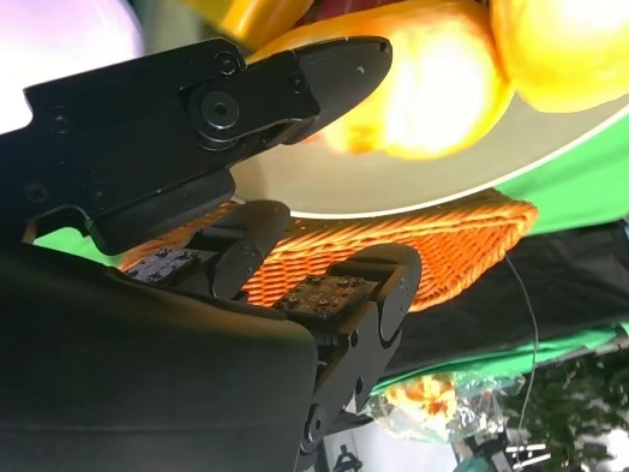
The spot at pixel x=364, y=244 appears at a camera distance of 276 millimetres.
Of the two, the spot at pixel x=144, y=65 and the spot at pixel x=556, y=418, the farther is the spot at pixel x=556, y=418.
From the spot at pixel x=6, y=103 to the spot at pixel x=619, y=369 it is 4766 millimetres.
